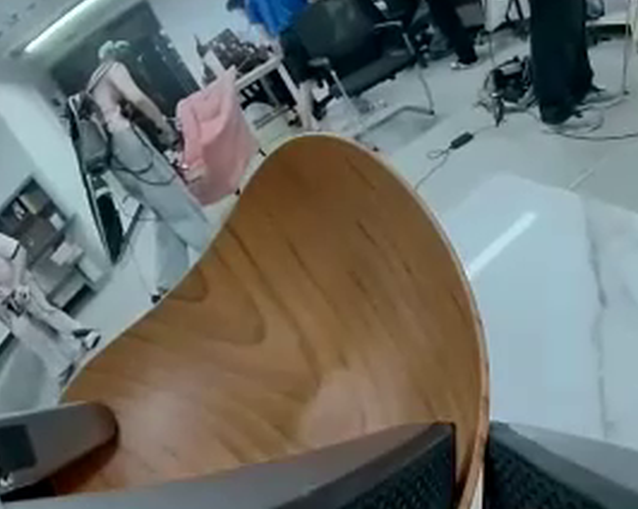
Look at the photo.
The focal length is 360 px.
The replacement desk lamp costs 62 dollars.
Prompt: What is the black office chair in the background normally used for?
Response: Sitting at a desk

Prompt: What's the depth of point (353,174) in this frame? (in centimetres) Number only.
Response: 19.0

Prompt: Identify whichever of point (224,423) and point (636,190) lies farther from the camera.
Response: point (636,190)

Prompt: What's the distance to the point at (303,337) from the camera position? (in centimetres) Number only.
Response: 24.3

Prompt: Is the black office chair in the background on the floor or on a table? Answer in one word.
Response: Floor

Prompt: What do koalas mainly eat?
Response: Eucalyptus leaves

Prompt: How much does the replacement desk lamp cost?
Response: The replacement desk lamp costs 62 dollars.

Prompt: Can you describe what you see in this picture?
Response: A curved piece of smooth wood fills the foreground near your gripper, with a tilted view of a bright room behind it that has people, a black office chair, something pink and cables on a pale floor.

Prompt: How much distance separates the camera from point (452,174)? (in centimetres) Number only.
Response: 153.9

